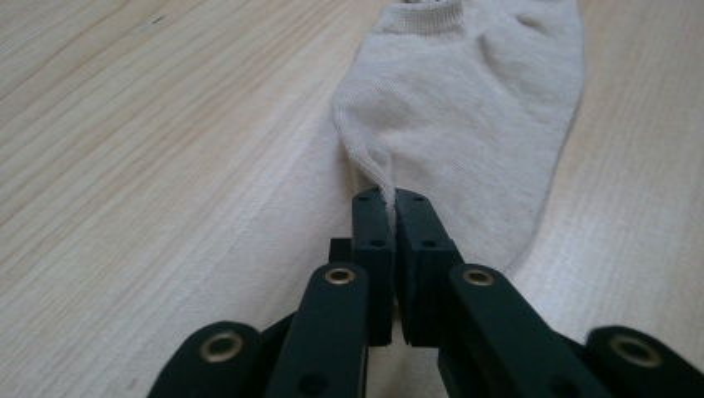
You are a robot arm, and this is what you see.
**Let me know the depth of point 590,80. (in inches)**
Roughly 5.8in.

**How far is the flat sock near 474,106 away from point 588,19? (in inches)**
Roughly 3.6in.

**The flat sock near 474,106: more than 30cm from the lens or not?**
No.

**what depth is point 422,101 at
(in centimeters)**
Roughly 12.2cm.

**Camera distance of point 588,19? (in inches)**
Roughly 6.4in.

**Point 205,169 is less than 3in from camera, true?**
No.

